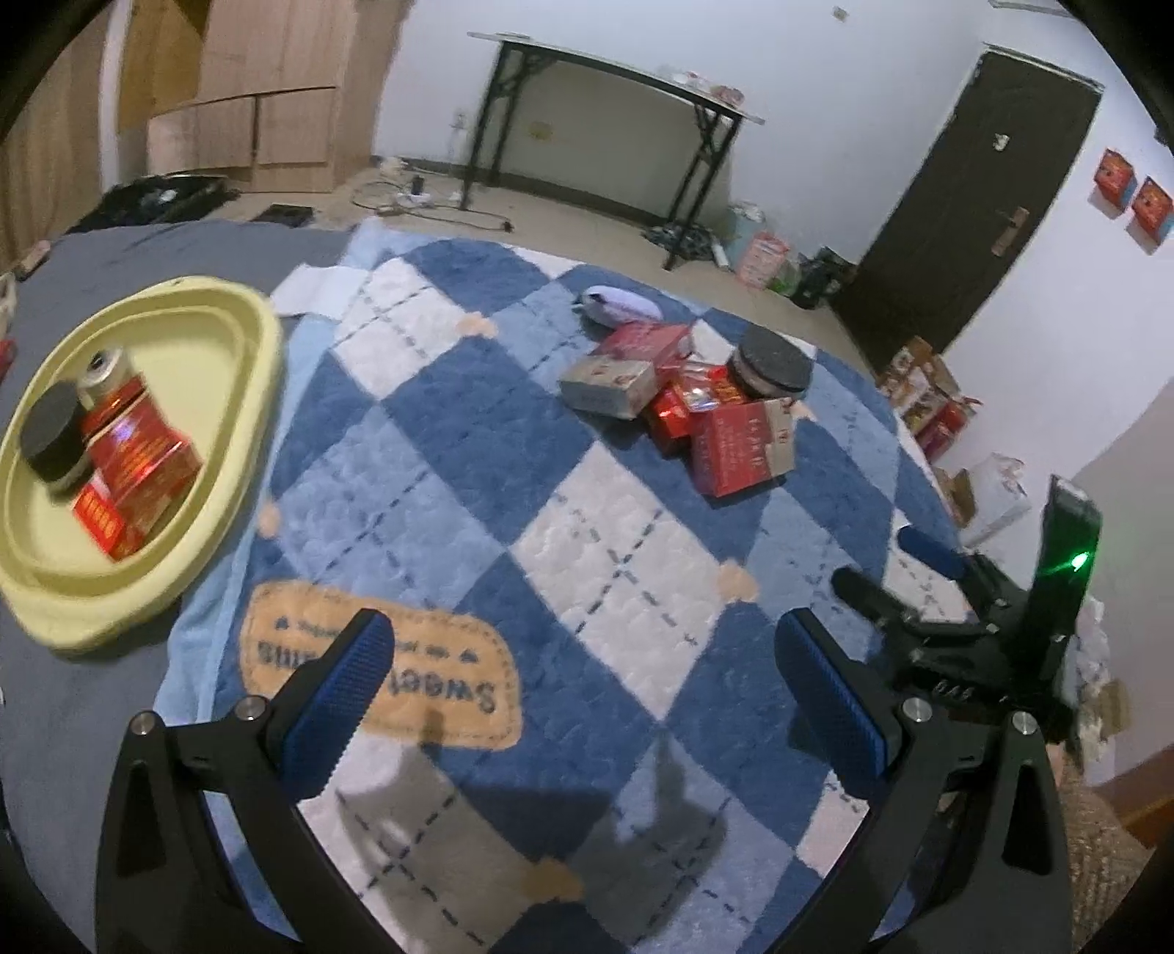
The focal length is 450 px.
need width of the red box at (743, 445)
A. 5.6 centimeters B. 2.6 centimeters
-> A
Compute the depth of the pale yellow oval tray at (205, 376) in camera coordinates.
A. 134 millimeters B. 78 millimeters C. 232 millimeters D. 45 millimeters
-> C
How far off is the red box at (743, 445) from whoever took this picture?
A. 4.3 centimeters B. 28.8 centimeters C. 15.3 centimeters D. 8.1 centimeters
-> B
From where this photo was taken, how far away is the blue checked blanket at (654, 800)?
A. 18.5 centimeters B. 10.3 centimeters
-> A
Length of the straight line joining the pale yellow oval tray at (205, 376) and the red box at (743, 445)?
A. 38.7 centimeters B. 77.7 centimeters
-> A
